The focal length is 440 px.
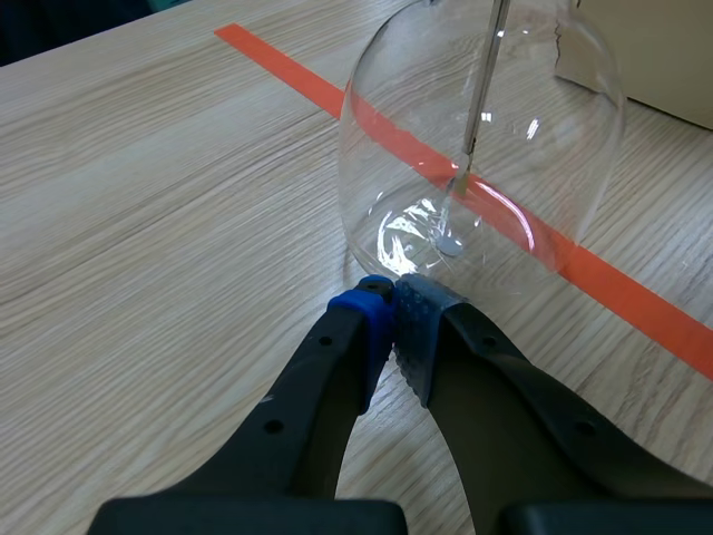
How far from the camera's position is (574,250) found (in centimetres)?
18.8

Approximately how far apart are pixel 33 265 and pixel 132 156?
0.077 metres

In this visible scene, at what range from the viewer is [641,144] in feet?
0.744

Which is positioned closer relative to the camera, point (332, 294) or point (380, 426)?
point (380, 426)

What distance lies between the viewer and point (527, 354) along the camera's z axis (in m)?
0.161

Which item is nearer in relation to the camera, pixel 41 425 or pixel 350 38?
pixel 41 425

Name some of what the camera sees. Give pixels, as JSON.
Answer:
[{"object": "thin rod", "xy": [476, 112]}]

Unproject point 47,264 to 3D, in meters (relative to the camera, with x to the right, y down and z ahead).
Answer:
(-0.142, -0.006, 0.197)

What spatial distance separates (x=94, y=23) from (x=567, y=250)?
0.398 meters

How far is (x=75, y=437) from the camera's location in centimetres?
15.1

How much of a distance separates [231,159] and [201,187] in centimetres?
2.4

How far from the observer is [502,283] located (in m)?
0.177

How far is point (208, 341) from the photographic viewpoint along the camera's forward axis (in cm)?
17.1

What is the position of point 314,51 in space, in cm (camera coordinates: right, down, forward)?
(-3.1, -15.3, 29.6)

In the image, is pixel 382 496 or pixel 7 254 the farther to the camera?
pixel 7 254

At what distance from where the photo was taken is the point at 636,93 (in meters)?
0.244

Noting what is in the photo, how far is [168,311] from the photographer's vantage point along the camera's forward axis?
0.180 metres

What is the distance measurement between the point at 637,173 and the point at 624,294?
0.077 m
